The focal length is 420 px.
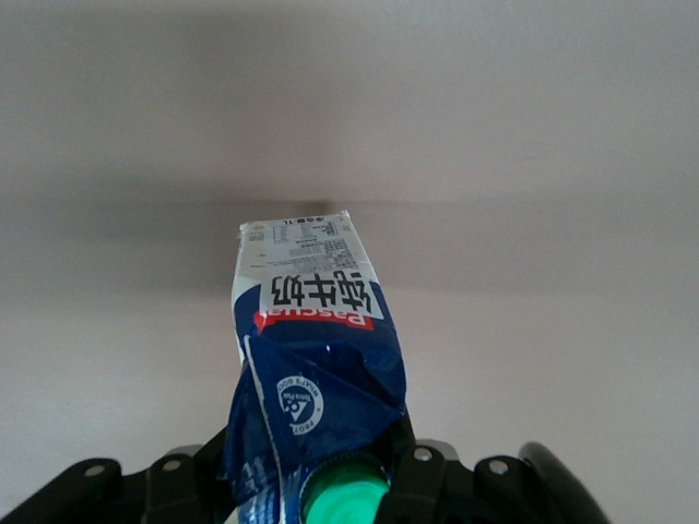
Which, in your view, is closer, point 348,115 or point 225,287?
point 348,115

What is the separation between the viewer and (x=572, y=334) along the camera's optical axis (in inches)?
15.80

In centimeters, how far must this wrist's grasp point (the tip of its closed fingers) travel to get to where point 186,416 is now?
33.9

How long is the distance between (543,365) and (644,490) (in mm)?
302

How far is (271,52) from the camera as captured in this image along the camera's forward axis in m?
0.267

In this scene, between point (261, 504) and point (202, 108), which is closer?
point (261, 504)

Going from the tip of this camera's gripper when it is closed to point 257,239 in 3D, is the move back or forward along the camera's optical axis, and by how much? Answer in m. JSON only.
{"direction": "forward", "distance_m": 0.059}

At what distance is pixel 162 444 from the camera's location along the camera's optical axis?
0.466 meters

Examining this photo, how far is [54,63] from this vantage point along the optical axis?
26.5 centimetres

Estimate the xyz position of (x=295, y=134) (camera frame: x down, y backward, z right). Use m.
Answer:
(-0.090, -0.294, -0.040)

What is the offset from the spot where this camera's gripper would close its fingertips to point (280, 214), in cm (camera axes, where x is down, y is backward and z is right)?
(-9.8, -16.2, -4.5)

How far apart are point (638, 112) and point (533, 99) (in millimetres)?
78

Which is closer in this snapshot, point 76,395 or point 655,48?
point 655,48

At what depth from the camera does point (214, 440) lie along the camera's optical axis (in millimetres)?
125

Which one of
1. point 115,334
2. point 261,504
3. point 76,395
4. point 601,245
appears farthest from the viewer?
point 76,395

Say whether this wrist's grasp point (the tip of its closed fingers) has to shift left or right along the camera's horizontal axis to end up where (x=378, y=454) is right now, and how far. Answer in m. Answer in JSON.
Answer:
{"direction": "right", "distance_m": 0.019}

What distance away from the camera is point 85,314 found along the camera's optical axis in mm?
369

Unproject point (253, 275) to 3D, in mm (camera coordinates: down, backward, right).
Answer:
(5, -187, -43)

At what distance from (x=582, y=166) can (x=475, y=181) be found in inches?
3.16

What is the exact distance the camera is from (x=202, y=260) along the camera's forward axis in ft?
1.130

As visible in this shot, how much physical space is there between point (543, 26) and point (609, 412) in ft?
1.335

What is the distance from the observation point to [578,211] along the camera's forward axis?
0.333m

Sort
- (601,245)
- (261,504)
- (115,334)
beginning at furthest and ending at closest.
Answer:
(115,334), (601,245), (261,504)

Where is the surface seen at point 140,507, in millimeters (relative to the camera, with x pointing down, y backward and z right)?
(58, -100, -51)

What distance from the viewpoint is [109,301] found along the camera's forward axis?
0.363m

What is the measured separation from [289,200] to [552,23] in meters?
0.209

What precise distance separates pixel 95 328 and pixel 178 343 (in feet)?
0.240
